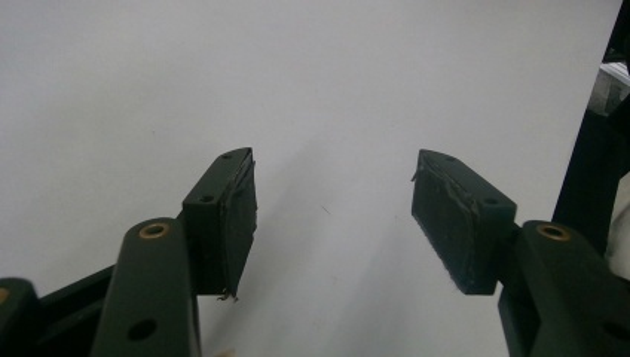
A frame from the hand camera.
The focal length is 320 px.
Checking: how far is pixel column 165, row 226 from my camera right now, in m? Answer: 0.076m
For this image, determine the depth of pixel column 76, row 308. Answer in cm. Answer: 6.7cm
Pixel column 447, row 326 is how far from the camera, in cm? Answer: 14.3cm
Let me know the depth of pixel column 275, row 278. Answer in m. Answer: 0.135m
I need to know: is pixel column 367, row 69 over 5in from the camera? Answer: yes
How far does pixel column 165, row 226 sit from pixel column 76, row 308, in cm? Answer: 2.3cm
